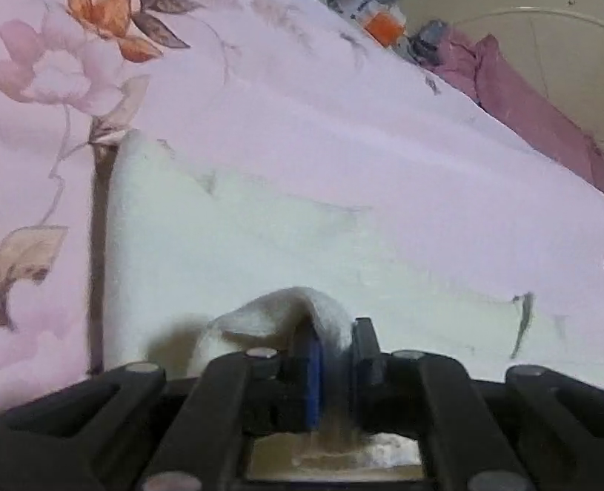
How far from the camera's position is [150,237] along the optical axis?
0.180m

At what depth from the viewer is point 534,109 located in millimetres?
1656

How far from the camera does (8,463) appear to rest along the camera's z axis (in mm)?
64

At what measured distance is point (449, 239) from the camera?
12.93 inches

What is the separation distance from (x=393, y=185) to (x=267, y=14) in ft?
0.440

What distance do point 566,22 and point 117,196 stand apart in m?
1.783

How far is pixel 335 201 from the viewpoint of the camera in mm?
273

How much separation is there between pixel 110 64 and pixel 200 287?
0.106m

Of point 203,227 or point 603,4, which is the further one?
point 603,4

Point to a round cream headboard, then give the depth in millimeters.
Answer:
[595, 51], 1627 millimeters

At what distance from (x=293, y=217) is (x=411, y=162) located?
0.146 metres

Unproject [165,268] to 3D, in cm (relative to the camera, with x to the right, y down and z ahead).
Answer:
(-4.5, 0.8, 17.7)

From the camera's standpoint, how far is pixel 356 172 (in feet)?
0.981

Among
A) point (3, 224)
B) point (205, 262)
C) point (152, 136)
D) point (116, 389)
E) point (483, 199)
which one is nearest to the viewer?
point (116, 389)

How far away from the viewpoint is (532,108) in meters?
1.644

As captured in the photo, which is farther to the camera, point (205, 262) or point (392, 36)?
point (392, 36)

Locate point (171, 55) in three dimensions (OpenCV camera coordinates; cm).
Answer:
(-6.2, -8.8, 24.2)

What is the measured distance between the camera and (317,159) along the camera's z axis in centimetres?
28.0

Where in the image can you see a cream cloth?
(276,244)
